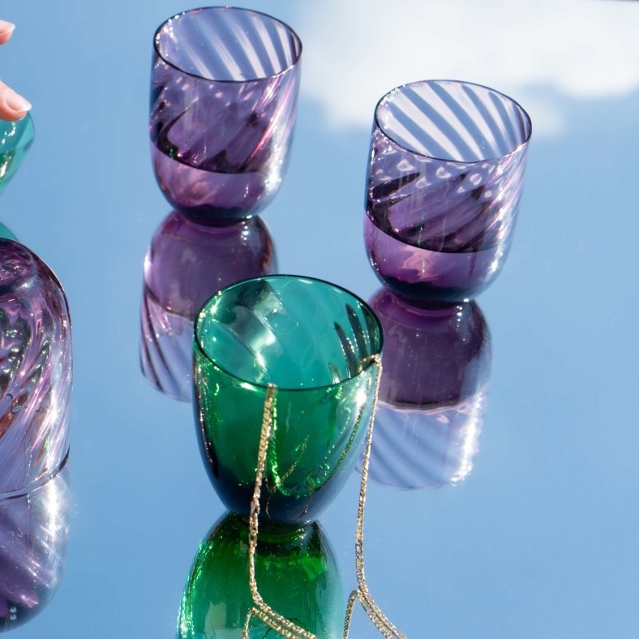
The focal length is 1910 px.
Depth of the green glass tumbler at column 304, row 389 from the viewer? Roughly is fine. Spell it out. eighty-one centimetres
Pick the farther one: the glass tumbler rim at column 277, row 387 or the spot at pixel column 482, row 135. the spot at pixel column 482, row 135
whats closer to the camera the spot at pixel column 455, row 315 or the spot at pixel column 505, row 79 the spot at pixel column 455, row 315
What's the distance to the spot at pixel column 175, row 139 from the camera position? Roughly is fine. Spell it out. one hundred two centimetres
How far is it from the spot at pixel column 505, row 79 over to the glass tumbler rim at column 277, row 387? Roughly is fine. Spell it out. forty-seven centimetres
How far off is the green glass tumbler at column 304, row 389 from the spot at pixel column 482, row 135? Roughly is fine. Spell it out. twenty-eight centimetres
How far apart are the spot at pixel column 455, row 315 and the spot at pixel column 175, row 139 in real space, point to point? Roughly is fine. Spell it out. eighteen centimetres
